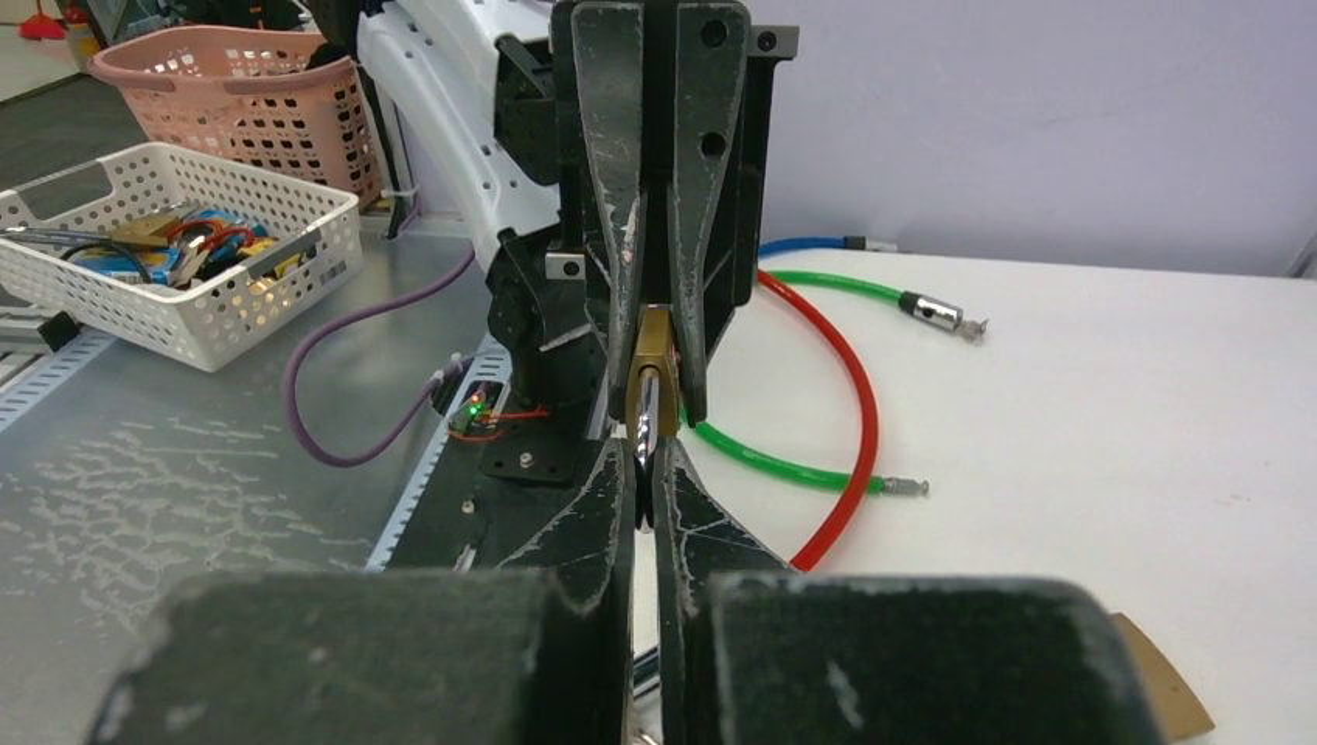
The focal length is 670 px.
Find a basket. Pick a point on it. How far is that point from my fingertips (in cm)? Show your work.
Where the fingertips would meet: pixel (648, 450), depth ≈ 15.0 cm
Basket: pixel (225, 100), depth ≈ 70.1 cm
Forward = object depth - fingertip depth = 70.1 - 15.0 = 55.1 cm
Right of the fingertips ≈ -45.0 cm
Down from the fingertips ≈ -30.6 cm
Total distance = sqrt(forward^2 + right^2 + down^2) = sqrt(55.1^2 + (-45.0)^2 + (-30.6)^2) = 77.4 cm
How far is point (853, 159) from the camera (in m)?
0.72
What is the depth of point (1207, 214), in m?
0.71
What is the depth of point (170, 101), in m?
0.71
